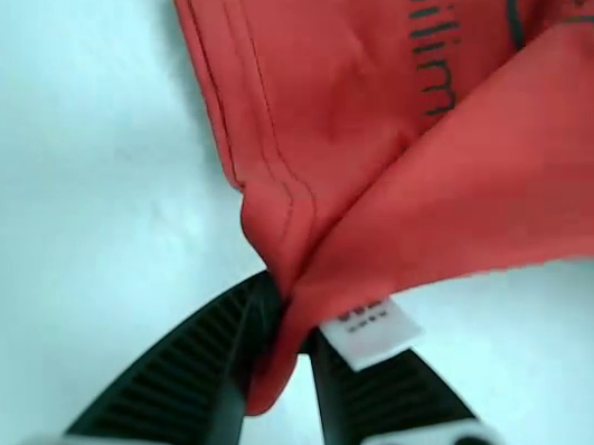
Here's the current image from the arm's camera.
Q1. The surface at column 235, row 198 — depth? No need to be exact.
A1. about 23 centimetres

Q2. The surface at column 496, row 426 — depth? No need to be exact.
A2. about 24 centimetres

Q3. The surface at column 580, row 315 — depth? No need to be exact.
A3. about 22 centimetres

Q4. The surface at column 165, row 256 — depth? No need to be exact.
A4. about 24 centimetres

